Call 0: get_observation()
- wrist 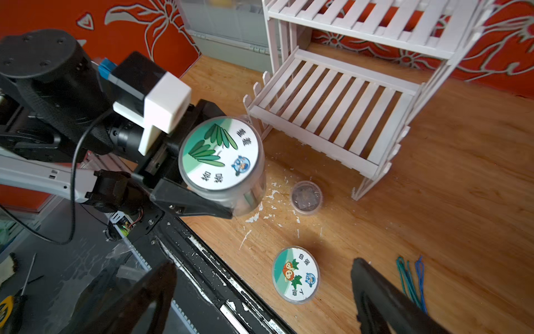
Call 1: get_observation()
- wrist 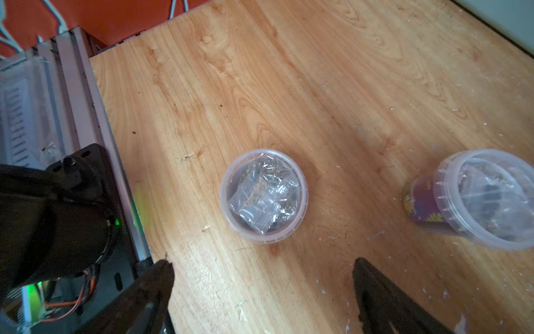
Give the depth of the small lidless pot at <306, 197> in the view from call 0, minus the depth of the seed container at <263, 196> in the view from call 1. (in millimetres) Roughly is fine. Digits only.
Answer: 253
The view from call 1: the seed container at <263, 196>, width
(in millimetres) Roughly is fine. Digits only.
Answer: 67
